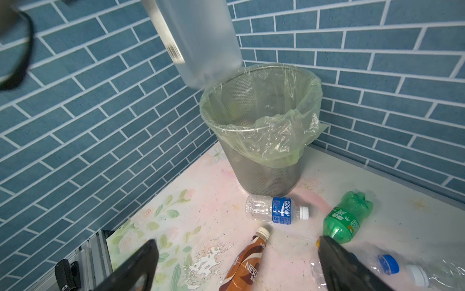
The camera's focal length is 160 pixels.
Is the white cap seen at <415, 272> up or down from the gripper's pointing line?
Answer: Down.
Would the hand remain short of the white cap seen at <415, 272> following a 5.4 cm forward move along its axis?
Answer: Yes.
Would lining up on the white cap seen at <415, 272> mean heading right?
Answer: Yes.
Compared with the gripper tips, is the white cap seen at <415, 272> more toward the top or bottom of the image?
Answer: Bottom.
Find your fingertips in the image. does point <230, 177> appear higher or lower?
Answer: Higher.
